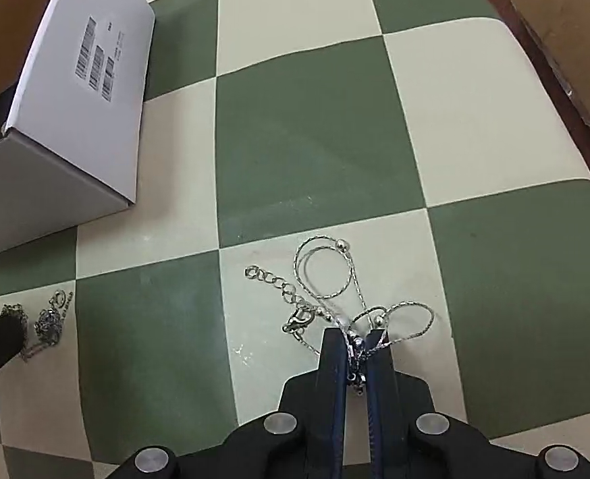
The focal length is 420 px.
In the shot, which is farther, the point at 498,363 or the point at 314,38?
the point at 314,38

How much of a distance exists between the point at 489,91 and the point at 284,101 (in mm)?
78

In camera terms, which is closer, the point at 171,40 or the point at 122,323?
the point at 122,323

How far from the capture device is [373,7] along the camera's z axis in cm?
15.7

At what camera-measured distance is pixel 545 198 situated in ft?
0.390

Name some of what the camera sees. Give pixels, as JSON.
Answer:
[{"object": "fine silver necklace", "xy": [330, 268]}]

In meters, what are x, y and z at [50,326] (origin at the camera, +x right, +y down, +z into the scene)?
(-0.111, 0.038, 0.162)

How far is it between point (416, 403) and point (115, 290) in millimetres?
122

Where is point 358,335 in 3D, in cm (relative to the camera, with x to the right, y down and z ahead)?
(1.9, 3.0, 12.5)

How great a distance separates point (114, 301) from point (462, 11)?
185mm

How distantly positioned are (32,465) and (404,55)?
247 mm

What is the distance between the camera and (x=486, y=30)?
0.140m

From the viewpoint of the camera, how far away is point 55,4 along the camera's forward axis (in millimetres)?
115

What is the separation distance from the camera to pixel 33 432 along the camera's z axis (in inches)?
6.01

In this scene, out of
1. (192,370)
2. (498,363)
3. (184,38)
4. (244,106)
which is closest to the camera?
(498,363)

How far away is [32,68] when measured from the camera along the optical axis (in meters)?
0.106

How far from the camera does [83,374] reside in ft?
0.494

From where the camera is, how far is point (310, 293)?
0.133 metres
